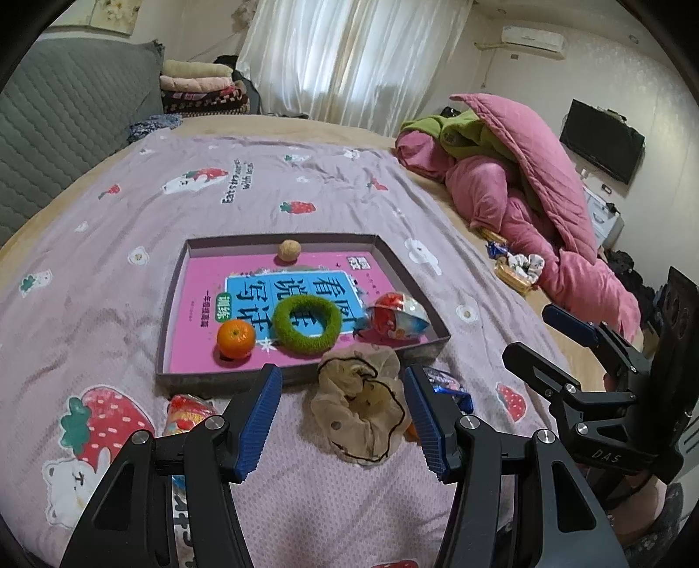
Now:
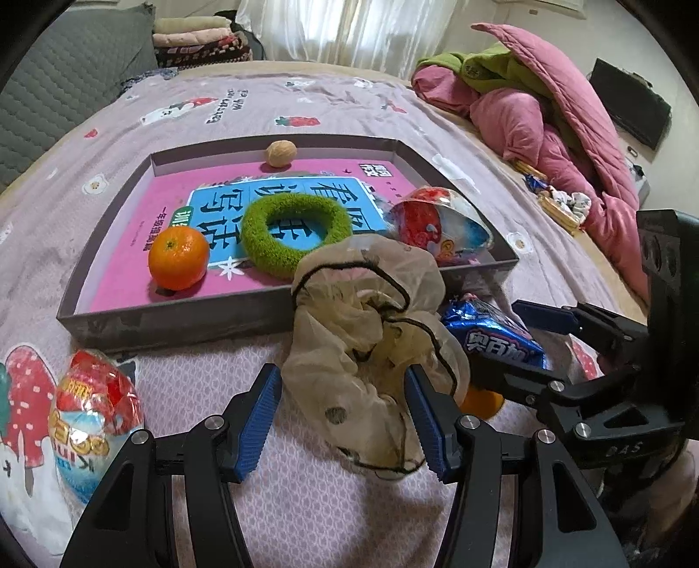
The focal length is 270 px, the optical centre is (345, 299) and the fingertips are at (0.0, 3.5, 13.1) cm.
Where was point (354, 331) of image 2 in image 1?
[348, 386]
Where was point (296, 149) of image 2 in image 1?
[301, 246]
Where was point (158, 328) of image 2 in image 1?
[223, 381]
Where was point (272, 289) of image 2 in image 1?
[301, 364]
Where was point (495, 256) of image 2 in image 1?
[437, 333]
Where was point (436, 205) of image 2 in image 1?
[393, 309]
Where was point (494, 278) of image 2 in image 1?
[433, 349]
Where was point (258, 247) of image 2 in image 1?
[288, 336]
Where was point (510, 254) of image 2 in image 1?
[445, 332]
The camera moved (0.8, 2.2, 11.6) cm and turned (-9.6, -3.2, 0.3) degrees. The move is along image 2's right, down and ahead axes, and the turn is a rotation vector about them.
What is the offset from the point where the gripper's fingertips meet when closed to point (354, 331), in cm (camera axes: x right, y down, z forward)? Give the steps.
In image 1: (348, 386)
Lens distortion: small
Corrected for the turn = (348, 386) rotated by (9.6, 3.2, -0.3) degrees = (363, 338)
Disparity in x = 363 - 354 = 9 px, too small to triangulate
Depth by eye ~ 10.5 cm
Right of the camera = (x - centre x) * depth / focal length = (354 - 345) * 10.5 / 270 = 0.3 cm
Down from the camera = (y - centre y) * depth / focal length = (331 - 299) * 10.5 / 270 = 1.2 cm
From the fingertips = (right, down, depth) - fingertips = (0.3, 1.2, 10.5) - (0.0, 3.5, 13.1) = (0.3, -2.3, -2.6) cm
Between the fingers? no
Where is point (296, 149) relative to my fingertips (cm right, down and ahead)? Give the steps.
In image 1: (301, 246)
Lens distortion: too large to triangulate
Depth by eye ~ 26.9 cm
Right of the camera ~ -5.5 cm
Down from the camera ~ -17.0 cm
From the fingertips = (right, down, depth) - fingertips = (-5.5, -17.0, 26.9) - (0.0, 3.5, 13.1) = (-5.5, -20.5, 13.8) cm
Between the fingers? no
